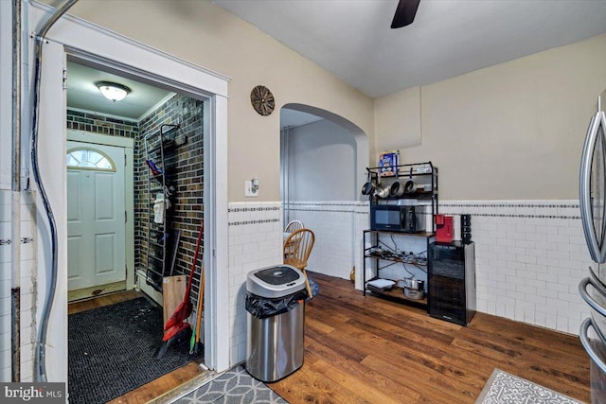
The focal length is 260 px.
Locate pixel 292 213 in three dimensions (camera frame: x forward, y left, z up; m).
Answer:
(4.89, 0.20, -0.21)

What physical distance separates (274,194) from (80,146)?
2893mm

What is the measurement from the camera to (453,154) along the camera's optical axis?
118 inches

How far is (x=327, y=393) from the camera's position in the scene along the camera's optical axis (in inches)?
65.6

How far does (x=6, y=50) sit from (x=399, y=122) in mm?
3397

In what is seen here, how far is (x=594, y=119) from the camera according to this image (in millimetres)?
1081

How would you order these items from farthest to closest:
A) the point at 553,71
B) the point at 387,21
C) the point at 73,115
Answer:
the point at 73,115 → the point at 553,71 → the point at 387,21

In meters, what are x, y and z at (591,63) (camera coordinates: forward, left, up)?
(2.25, -2.48, 1.19)

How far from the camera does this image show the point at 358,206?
143 inches

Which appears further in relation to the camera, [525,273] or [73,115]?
[73,115]

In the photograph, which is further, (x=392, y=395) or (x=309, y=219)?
(x=309, y=219)

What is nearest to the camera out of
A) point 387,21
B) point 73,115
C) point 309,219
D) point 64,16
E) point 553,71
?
point 64,16

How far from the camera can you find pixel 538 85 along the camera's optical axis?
8.21 ft

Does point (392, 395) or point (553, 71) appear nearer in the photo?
point (392, 395)

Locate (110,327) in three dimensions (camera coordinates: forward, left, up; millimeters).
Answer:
(2564, 1894, -1238)

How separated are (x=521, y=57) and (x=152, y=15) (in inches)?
127

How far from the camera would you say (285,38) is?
2.27m

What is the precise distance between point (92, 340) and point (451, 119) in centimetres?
425

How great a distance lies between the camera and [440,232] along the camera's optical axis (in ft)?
9.49

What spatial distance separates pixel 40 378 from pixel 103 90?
254 cm

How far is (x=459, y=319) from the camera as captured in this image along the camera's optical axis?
255 cm

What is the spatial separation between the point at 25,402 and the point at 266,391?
119 cm

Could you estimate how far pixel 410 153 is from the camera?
331 cm
